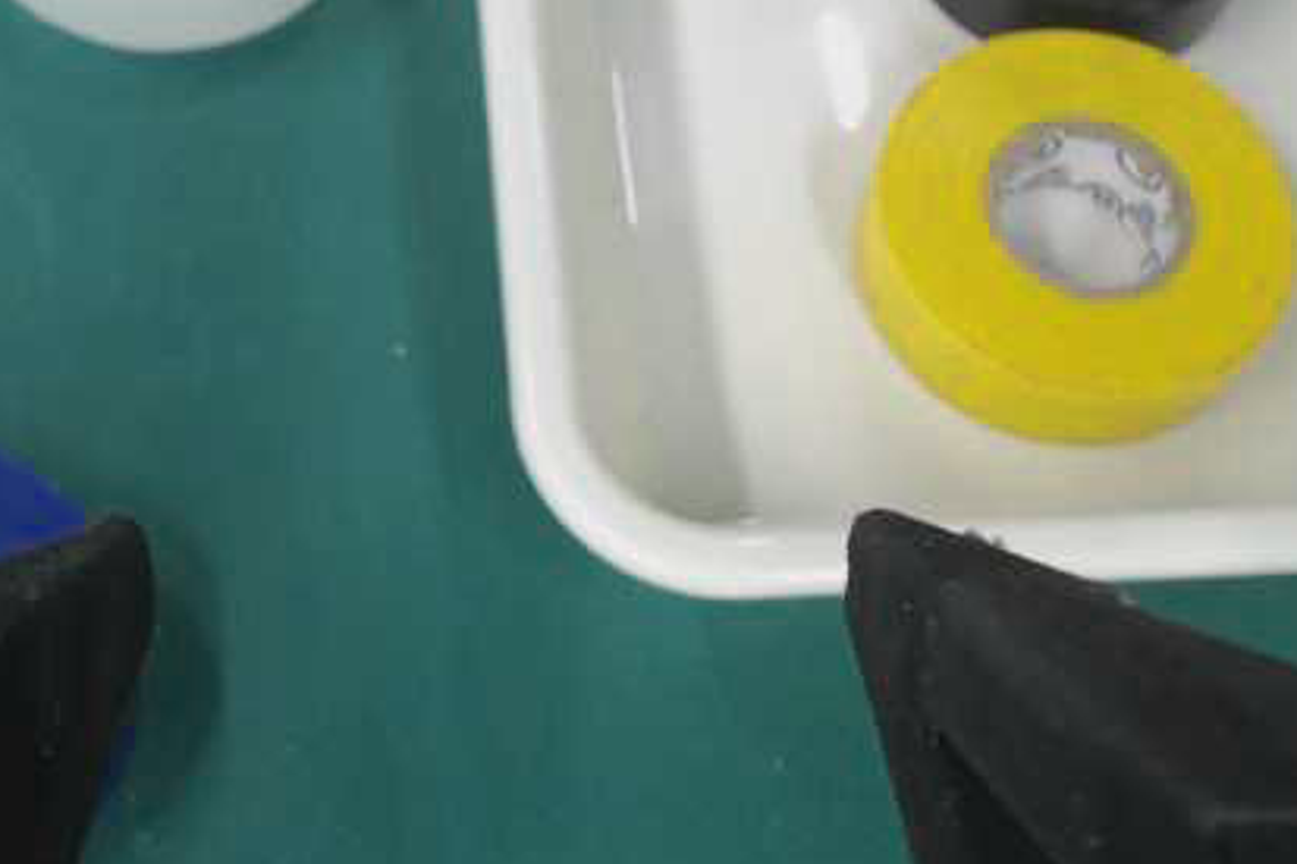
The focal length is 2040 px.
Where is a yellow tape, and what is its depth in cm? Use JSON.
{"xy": [1034, 356], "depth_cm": 34.1}
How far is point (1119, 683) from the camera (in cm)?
10.8
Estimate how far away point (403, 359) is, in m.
0.35
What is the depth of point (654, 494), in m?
0.34
